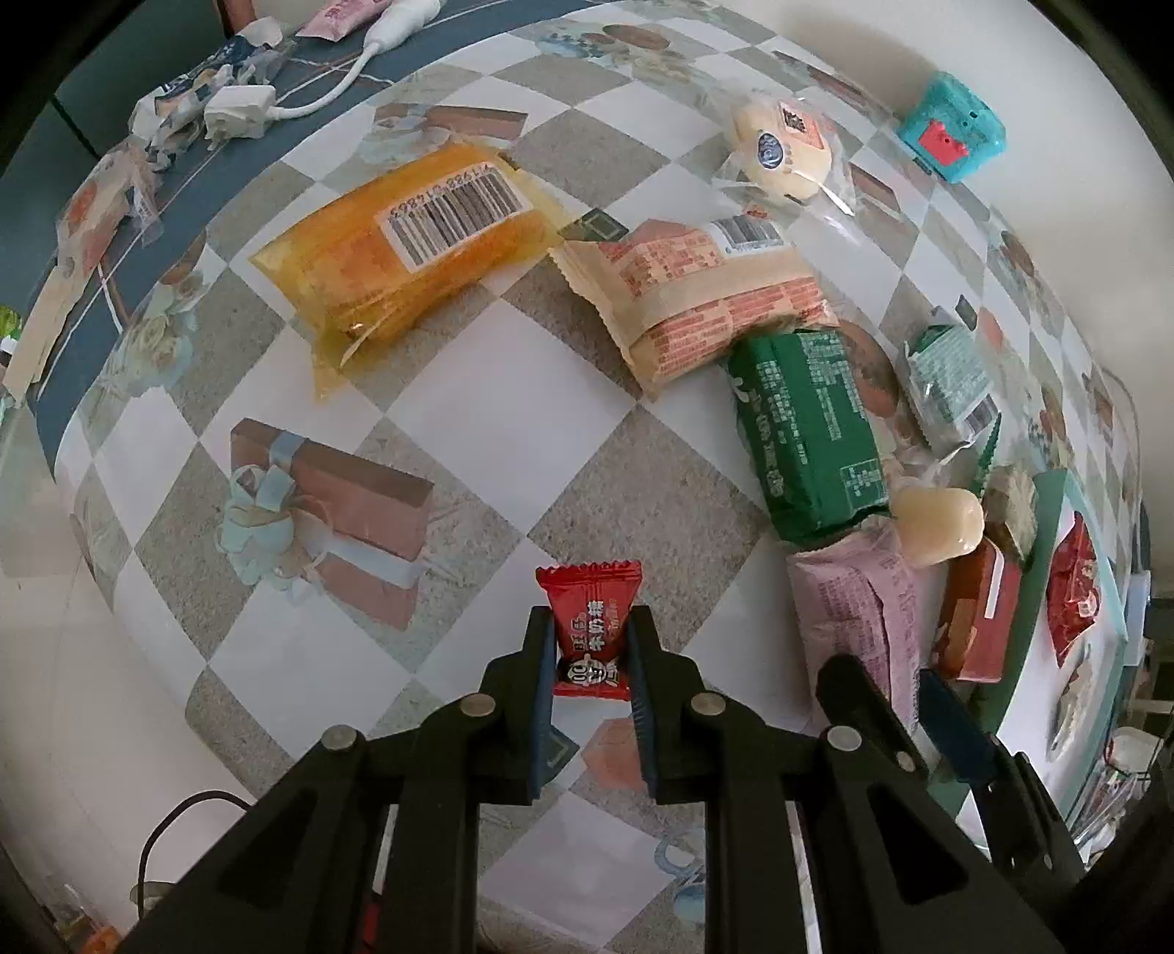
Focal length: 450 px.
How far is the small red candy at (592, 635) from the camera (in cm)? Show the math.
Physical size ≈ 3.6 cm
Opposite edges: (588, 564), (597, 696)
Size in the image = √((597 - 588)² + (696 - 564)²) = 132 px
Distance = focal length × physical size / size in the image = 450 × 3.6 / 132 = 12.3 cm
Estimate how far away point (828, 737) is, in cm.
6.4
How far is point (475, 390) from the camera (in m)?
0.152
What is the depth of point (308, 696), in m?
0.130
